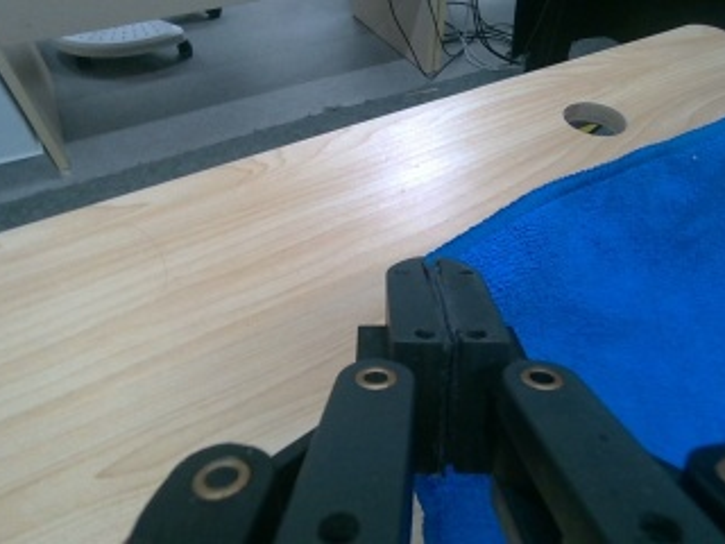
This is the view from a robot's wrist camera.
> In terms of depth, which comes first from the camera: the spot at (207, 26) or the spot at (57, 234)?
The spot at (57, 234).
> how far away is the spot at (216, 191) from the camera in this shot
32.9 centimetres.
> Along the viewing direction, how far away is the spot at (404, 55)?
172.2 centimetres.
> does the spot at (214, 338) exceed 17 centimetres in distance from the camera
True or false?
True.
> i need the depth for the spot at (175, 415)
22.5 centimetres.
> Give the depth of the spot at (273, 375) relative to the camera.
23.8 centimetres.
